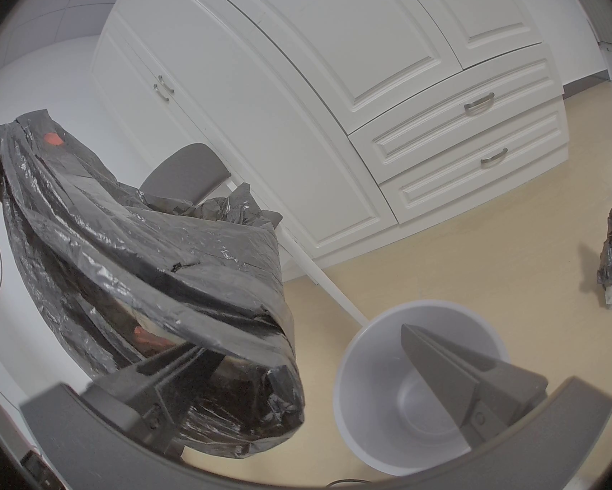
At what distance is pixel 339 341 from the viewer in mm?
552

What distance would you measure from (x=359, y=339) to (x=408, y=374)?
21.3 centimetres

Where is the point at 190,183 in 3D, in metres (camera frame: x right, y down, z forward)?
(-0.407, -0.210, 0.569)

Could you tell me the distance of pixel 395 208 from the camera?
60.2 centimetres

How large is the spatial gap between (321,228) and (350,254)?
0.605ft

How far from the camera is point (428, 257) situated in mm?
545

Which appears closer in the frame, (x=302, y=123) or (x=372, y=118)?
(x=372, y=118)

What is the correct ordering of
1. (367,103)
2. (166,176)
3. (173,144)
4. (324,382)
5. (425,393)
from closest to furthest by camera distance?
(425,393) → (367,103) → (324,382) → (166,176) → (173,144)

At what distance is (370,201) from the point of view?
612mm

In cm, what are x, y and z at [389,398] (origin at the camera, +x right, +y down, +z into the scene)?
(16.6, 31.4, 29.2)

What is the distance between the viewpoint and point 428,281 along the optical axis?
489 millimetres

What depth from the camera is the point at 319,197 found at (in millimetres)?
649

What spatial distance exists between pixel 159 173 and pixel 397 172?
0.809 metres

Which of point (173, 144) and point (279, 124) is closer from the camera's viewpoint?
point (279, 124)

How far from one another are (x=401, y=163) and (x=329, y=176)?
234 millimetres

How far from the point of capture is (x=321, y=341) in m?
0.598

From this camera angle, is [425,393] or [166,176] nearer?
[425,393]

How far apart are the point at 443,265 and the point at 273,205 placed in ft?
2.090

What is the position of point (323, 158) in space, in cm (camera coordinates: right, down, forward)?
(5.4, -27.6, 55.3)

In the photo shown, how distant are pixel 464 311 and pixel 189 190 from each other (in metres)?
0.774

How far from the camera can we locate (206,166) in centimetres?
57.7

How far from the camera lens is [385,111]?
0.414 metres

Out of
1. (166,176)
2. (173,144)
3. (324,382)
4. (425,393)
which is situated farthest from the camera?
(173,144)
